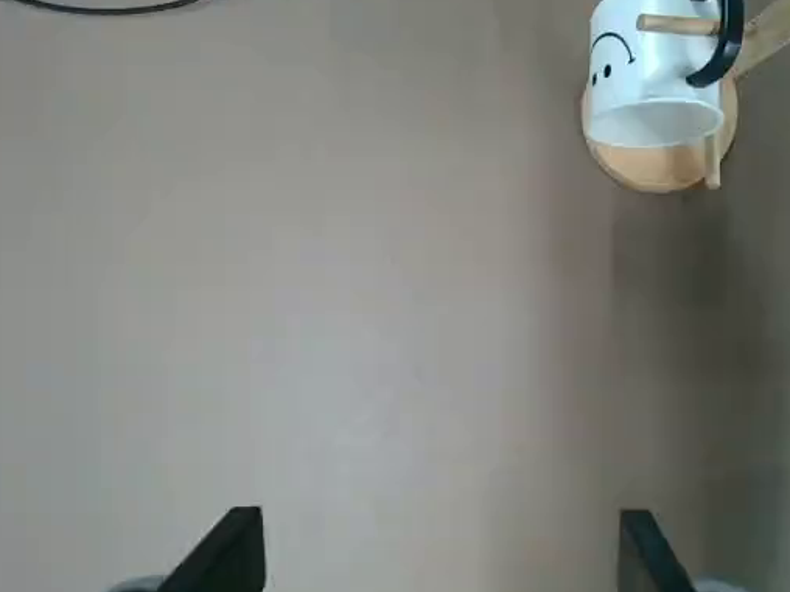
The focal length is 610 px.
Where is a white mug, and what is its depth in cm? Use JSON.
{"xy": [652, 80], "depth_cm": 38.0}
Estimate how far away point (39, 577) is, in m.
0.63
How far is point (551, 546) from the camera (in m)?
0.64
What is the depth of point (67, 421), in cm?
61.5
